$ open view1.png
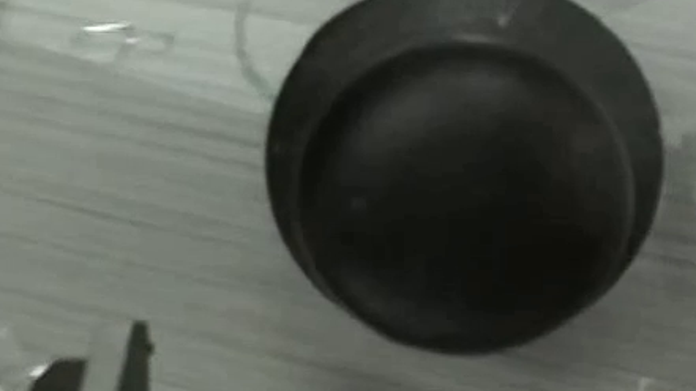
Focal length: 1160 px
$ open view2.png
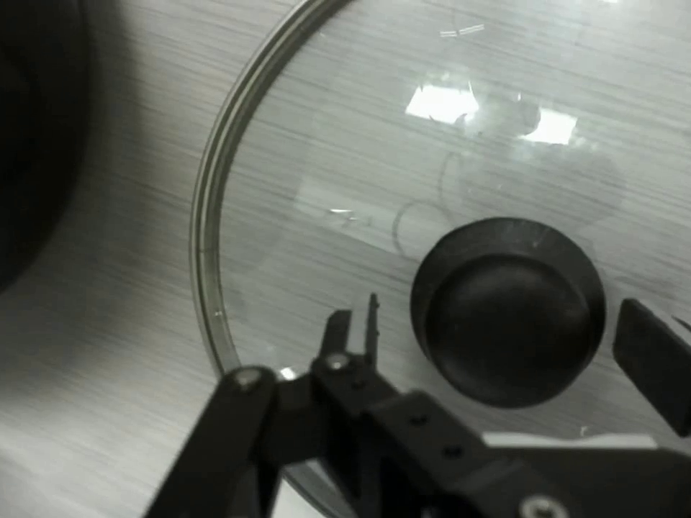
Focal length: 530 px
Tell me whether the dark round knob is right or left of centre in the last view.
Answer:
Right
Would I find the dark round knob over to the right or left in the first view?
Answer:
Right
